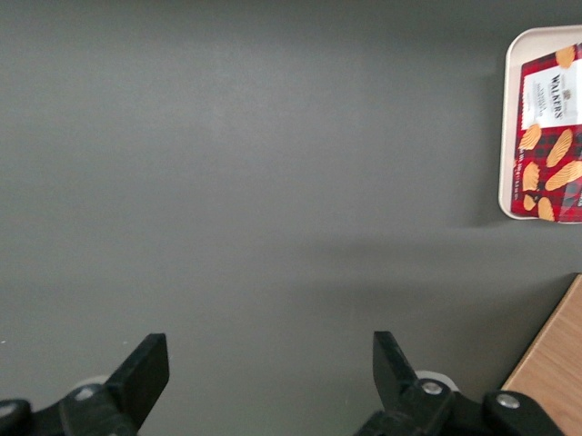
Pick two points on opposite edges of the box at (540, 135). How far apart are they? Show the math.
Actual span ~ 26.6 cm
Edges: (540, 28), (540, 219)
Apparent span = 219 - 28 = 191 px
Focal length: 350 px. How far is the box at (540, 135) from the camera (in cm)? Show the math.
Depth = focal length * actual span / apparent span = 350 * 26.6 / 191 = 48.7 cm
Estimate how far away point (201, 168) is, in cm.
53.9
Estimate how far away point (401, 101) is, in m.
0.51
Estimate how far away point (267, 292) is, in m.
0.57
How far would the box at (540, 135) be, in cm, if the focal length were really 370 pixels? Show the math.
Depth = focal length * actual span / apparent span = 370 * 26.6 / 191 = 51.5 cm
